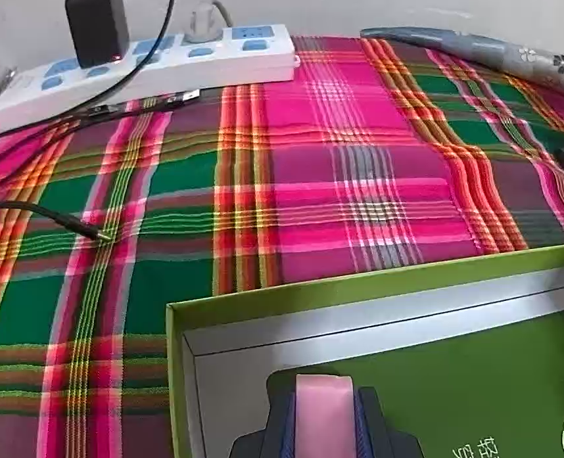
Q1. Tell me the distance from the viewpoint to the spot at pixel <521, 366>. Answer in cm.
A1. 13.5 cm

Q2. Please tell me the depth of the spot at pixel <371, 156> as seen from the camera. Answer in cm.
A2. 22.1 cm

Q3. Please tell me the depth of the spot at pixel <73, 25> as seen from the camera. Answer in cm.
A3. 25.3 cm

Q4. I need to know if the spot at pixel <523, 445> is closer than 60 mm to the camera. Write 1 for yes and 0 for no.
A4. 0

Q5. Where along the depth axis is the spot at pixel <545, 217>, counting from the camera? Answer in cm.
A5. 20.1 cm

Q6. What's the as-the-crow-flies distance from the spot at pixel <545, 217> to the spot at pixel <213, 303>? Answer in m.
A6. 0.194 m

